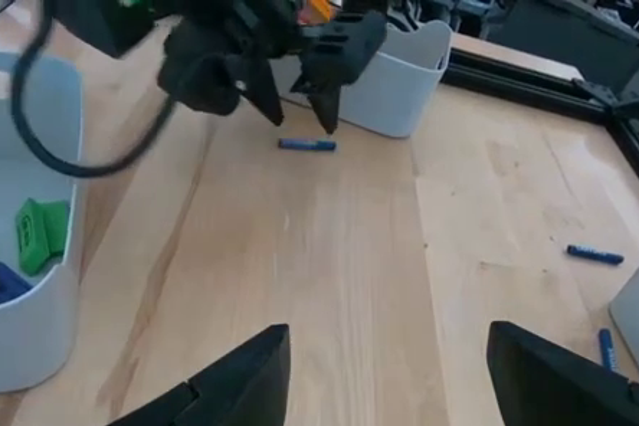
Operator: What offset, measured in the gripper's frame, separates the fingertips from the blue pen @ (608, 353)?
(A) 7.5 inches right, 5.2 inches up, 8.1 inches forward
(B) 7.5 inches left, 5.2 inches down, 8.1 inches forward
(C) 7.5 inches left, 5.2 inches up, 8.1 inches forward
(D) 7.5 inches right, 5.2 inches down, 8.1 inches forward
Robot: (D) 7.5 inches right, 5.2 inches down, 8.1 inches forward
